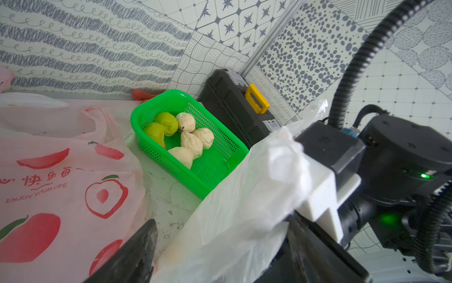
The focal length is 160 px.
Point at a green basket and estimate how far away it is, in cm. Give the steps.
Location: (218, 168)
Opposite edges: (160, 166), (209, 111)
Size in the image = sqrt((209 - 160)^2 + (166 - 111)^2) = 74 px
Real size: about 24.8 cm
Distance from the camera = focal length * real size / size in the image = 160 * 24.8 / 74 = 53.6 cm
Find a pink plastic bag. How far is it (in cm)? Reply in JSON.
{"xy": [61, 176], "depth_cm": 25.1}
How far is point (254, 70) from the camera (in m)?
0.829
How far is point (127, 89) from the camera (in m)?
0.536
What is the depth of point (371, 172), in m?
0.138
